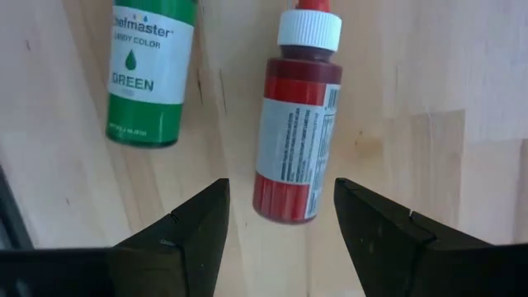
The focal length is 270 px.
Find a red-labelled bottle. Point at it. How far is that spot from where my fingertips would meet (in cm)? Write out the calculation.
Where the fingertips would meet: pixel (288, 192), depth ≈ 10.9 cm
Red-labelled bottle: pixel (303, 77), depth ≈ 11.1 cm
Forward = object depth − fingertip depth = 11.1 − 10.9 = 0.2 cm
Right of the fingertips ≈ 0.6 cm
Down from the fingertips ≈ -4.7 cm
Total distance = √(forward² + right² + down²) = √(0.2² + 0.6² + (-4.7)²) = 4.7 cm
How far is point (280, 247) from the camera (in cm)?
17.0
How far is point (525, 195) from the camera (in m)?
0.153
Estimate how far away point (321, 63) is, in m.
0.111
